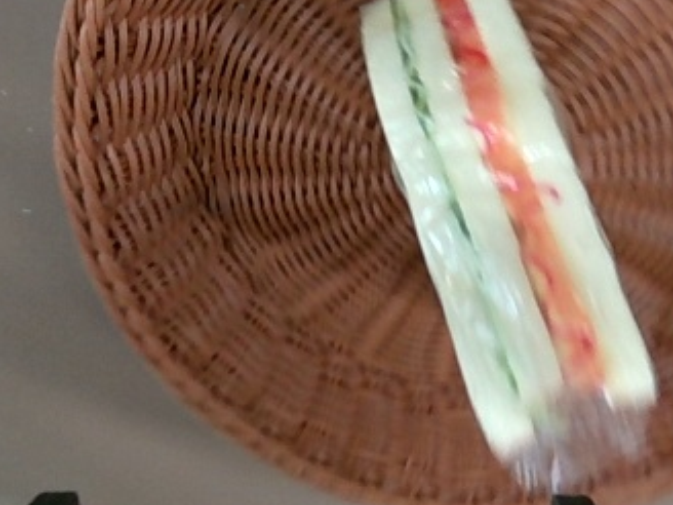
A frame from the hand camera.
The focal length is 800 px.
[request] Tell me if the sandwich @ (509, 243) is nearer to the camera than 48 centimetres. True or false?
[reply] true
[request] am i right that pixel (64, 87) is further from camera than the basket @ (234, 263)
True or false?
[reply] false
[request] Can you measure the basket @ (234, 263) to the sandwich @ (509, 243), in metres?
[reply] roughly 0.15 metres
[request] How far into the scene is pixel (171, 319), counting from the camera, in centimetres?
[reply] I'd say 32 centimetres.
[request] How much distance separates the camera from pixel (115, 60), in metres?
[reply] Approximately 0.27 metres.
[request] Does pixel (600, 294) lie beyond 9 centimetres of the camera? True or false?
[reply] true
